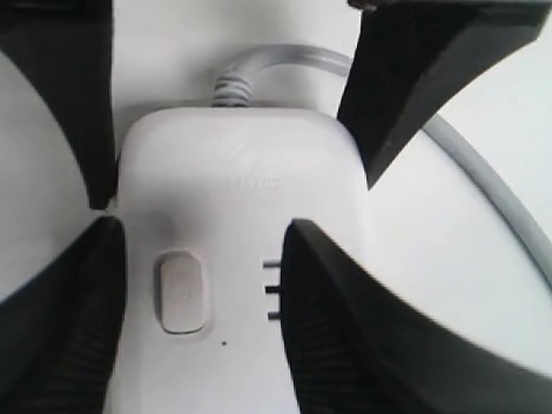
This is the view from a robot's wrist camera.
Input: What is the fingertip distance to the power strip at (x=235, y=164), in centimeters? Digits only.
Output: 4.4
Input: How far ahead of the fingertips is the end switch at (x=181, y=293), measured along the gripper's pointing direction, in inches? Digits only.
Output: 0.7
